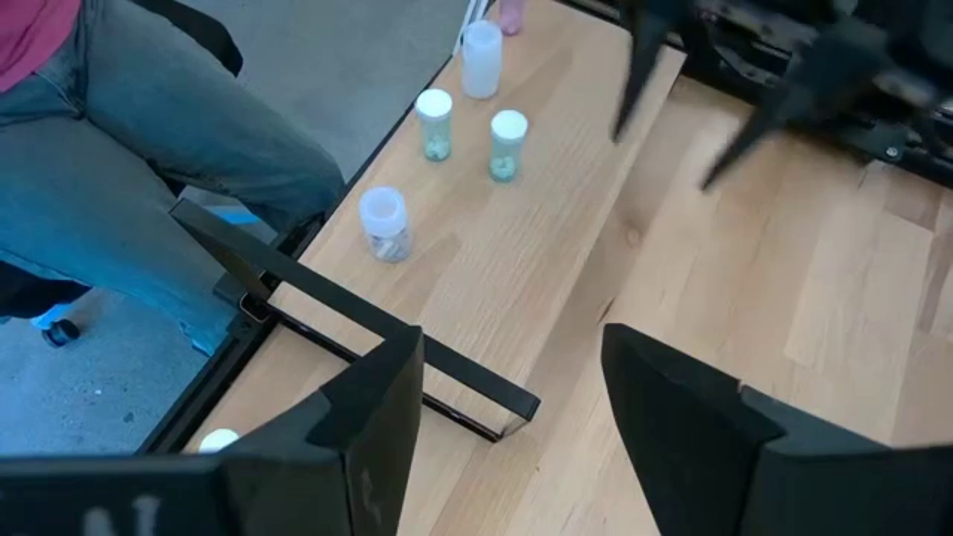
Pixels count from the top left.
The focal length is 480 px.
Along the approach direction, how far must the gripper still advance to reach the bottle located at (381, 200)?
22.6 centimetres.

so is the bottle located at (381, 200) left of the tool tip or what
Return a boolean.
True

